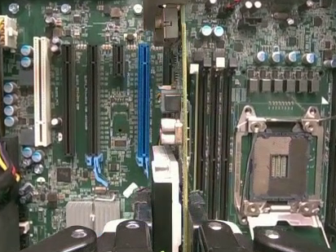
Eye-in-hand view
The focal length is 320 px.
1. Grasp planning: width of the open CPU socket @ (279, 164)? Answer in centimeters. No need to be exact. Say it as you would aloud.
eight centimetres
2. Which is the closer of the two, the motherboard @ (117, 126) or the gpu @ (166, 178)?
the gpu
